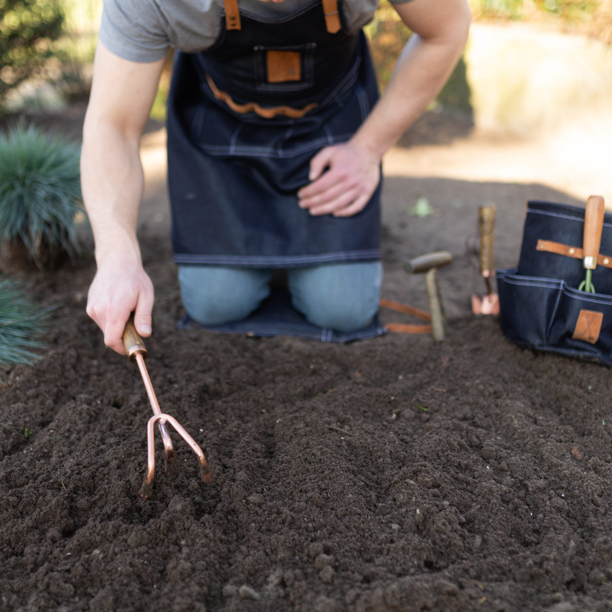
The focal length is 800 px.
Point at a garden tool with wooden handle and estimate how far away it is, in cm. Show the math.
Location: (157, 418)
Opposite edges: (130, 317), (175, 473)
Size in pixels = √((175 − 130)² + (473 − 317)²) = 162 px
Actual size ≈ 21.1 cm
Depth = focal length × actual size / size in pixels = 800 × 21.1 / 162 = 104.2 cm
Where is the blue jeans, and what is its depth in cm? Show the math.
Location: (305, 288)
Opposite edges: (180, 292), (379, 294)
Size in pixels = √((379 − 180)² + (294 − 292)²) = 199 px
Actual size ≈ 37.5 cm
Depth = focal length × actual size / size in pixels = 800 × 37.5 / 199 = 150.8 cm
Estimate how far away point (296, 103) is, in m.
1.416
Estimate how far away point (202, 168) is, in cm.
146.0
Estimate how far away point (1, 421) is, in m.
1.169
